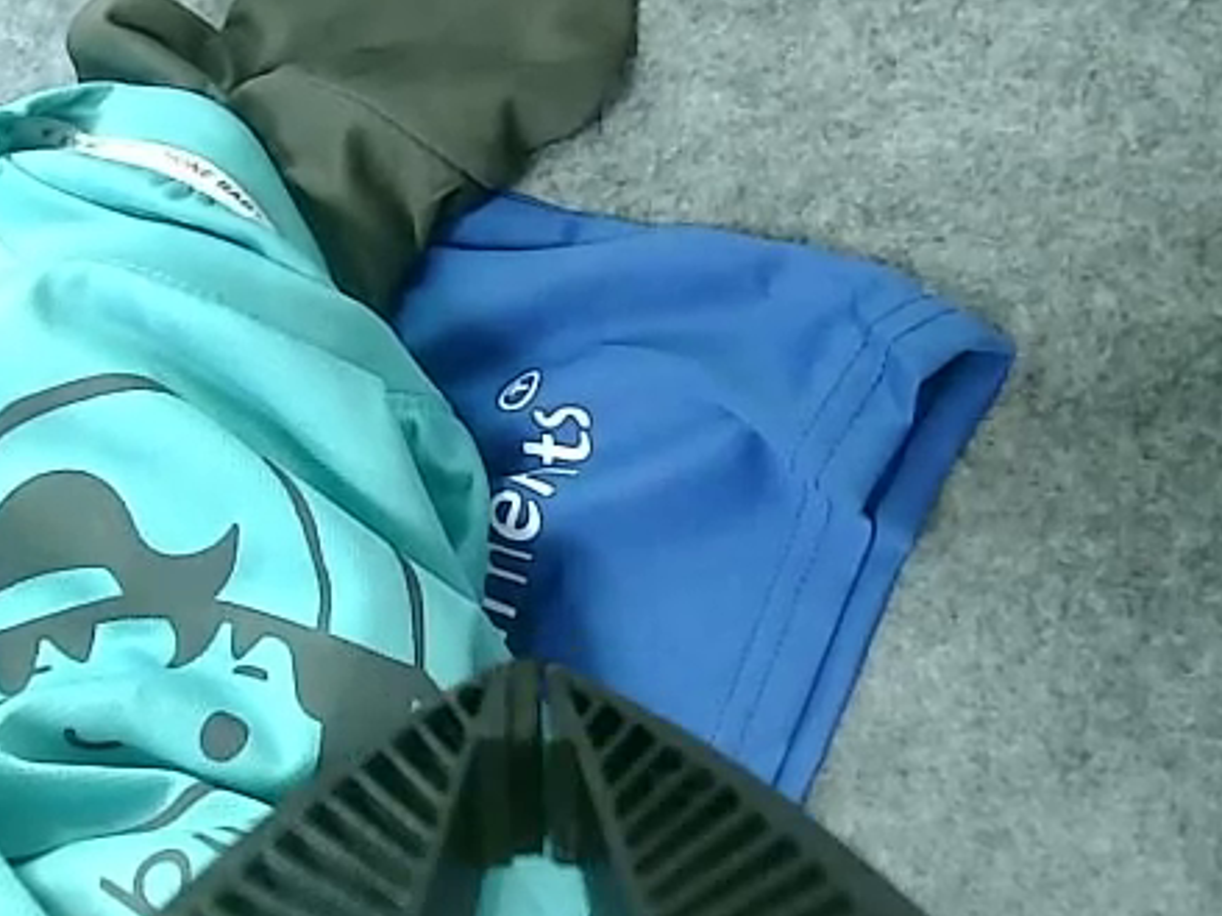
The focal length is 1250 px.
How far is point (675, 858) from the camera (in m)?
0.100
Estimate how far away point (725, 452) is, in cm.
28.0
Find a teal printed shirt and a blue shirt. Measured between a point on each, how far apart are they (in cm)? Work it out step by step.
Teal printed shirt: at (59, 535), depth ≈ 26.2 cm
Blue shirt: at (697, 483), depth ≈ 28.5 cm
Difference in the image plane ≈ 13.4 cm
Depth difference = 28.5 - 26.2 = 2.3 cm
Distance = sqrt(difference in the image plane^2 + depth difference^2) = sqrt(13.4^2 + 2.3^2) = 13.6 cm
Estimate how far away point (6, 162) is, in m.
0.291
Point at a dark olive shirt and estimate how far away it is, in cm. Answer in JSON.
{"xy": [438, 32], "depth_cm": 32.7}
